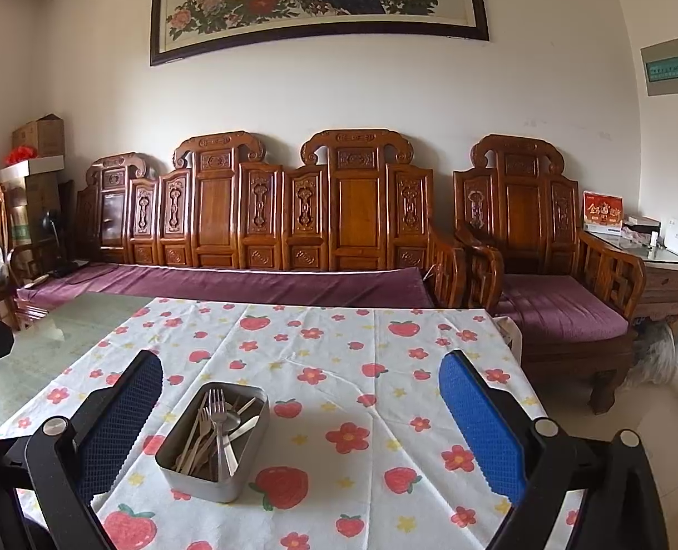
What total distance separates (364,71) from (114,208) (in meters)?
1.58

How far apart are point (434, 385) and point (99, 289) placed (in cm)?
146.8

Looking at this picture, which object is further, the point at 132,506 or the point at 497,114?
the point at 497,114

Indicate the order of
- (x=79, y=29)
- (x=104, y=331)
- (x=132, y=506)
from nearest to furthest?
(x=132, y=506) < (x=104, y=331) < (x=79, y=29)

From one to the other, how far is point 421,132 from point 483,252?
74.0cm

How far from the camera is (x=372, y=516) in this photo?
36.6 centimetres

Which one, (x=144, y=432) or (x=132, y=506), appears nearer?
(x=132, y=506)

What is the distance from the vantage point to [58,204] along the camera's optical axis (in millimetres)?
1612

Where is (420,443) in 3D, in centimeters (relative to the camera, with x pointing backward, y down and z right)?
(-49.0, 26.8, 13.6)

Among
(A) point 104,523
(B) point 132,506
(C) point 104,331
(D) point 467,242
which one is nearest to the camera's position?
(A) point 104,523

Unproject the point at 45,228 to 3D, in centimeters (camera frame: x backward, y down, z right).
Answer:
(-146.6, -25.9, -172.8)

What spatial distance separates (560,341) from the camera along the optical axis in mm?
950

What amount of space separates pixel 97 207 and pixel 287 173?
123.3 cm

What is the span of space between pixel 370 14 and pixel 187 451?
5.871 feet

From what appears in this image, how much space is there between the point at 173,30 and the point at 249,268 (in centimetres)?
142.6

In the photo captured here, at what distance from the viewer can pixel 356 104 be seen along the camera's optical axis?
147.6cm

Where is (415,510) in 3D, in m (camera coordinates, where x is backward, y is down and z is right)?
(-0.370, 0.313, 0.111)

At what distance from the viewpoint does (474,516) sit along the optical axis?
34.6cm

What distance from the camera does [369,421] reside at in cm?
54.5

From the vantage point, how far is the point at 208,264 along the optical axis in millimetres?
1645

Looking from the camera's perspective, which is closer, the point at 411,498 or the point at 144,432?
the point at 411,498

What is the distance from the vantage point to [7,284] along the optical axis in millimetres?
1224

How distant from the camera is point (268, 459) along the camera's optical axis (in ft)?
1.50
